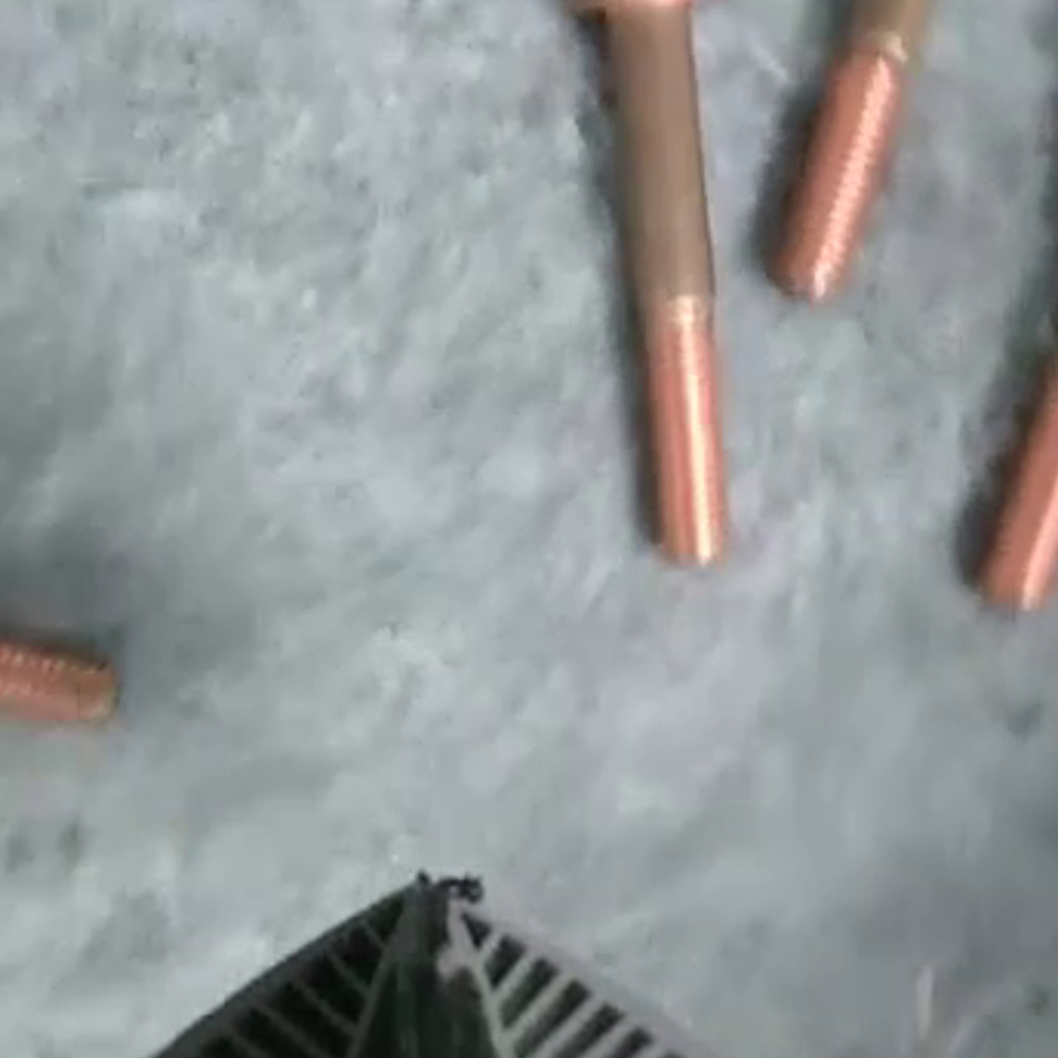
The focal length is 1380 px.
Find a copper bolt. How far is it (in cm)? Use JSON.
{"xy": [850, 149], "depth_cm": 17.0}
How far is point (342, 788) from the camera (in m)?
0.17
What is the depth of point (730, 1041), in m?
0.18
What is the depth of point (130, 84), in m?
0.17
